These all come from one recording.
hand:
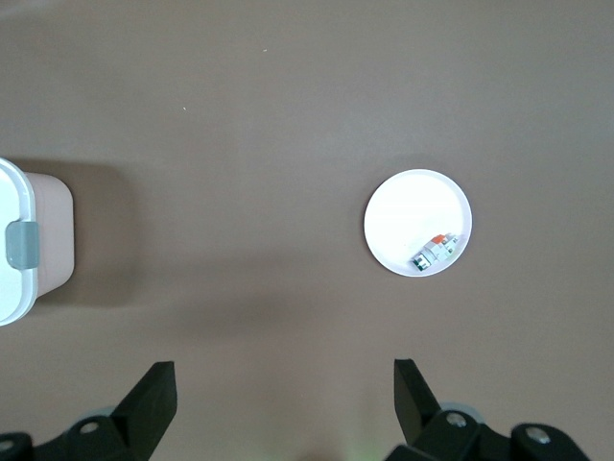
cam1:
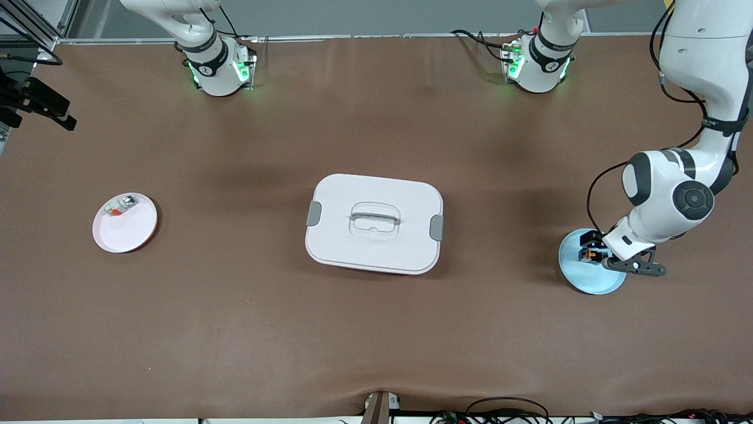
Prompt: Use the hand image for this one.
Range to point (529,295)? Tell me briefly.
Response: It's 66.6 cm away.

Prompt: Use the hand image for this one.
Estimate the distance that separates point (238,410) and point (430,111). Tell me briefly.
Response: Looks like 63.9 cm.

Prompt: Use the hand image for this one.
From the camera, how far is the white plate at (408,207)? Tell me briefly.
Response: About 64.4 cm.

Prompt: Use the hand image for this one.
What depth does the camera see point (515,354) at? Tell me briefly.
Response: About 67.8 cm.

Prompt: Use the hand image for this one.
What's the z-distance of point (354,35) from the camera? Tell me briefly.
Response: Its depth is about 61.5 cm.

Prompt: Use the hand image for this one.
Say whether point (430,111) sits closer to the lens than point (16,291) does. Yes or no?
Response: no

